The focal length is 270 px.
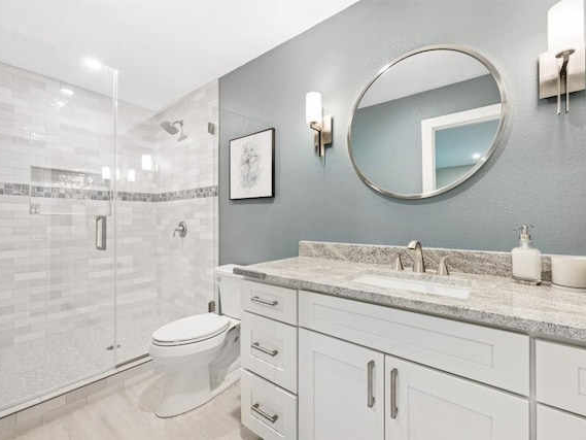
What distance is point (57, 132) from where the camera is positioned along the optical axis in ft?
7.44

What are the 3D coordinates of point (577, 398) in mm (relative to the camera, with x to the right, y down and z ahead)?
(664, 416, 623)

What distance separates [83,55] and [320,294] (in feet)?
8.56

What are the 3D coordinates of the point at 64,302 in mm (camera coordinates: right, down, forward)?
(-1932, 698, 2358)

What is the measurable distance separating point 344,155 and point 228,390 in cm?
176

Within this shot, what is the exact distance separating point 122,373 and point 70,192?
60.0 inches

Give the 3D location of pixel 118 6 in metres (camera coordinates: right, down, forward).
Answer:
(-1.06, -1.30, 1.69)

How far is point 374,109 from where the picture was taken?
1.56 meters

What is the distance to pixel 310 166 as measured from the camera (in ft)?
6.06

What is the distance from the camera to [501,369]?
72 cm

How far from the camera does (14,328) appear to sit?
84.3 inches

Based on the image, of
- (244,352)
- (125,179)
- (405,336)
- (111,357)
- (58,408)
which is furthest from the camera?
(125,179)

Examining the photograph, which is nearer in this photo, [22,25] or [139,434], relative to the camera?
[139,434]

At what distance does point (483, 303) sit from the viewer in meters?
0.80

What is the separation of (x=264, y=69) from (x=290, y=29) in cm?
36

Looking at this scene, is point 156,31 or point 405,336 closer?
point 405,336

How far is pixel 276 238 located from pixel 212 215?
80cm

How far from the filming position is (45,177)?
2.24 meters

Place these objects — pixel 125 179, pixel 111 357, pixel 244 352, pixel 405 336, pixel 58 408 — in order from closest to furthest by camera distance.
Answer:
pixel 405 336, pixel 244 352, pixel 58 408, pixel 111 357, pixel 125 179

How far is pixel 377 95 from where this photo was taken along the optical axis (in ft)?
5.06

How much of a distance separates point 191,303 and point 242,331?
1.49 metres

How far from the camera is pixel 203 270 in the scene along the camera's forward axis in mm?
2588
